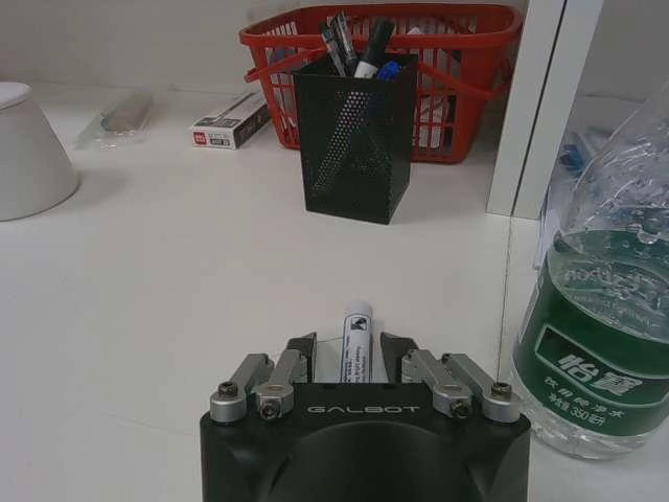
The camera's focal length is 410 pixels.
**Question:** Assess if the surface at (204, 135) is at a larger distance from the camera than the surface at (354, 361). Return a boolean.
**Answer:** True

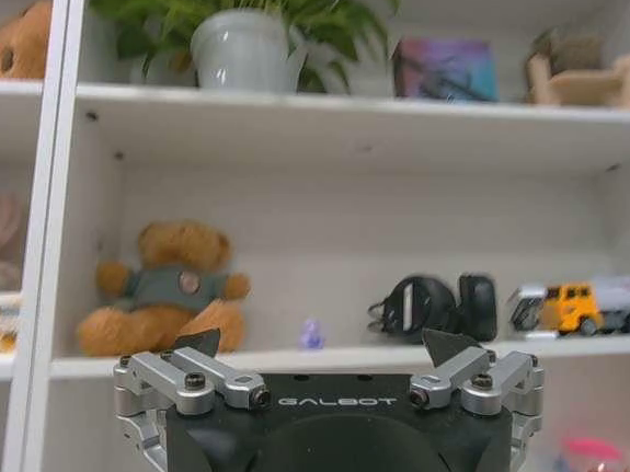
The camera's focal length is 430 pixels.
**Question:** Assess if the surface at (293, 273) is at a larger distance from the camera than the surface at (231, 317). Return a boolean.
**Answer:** True

